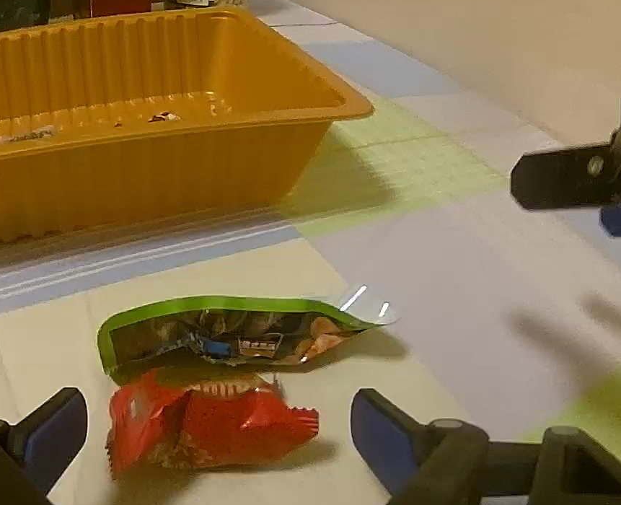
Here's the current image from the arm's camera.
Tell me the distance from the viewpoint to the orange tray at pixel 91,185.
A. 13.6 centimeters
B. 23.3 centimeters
B.
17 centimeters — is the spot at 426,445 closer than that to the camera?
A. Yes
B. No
A.
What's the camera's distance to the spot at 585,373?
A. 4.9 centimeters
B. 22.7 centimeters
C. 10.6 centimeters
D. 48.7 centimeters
B.
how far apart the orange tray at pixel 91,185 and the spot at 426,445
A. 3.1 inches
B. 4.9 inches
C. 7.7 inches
C.
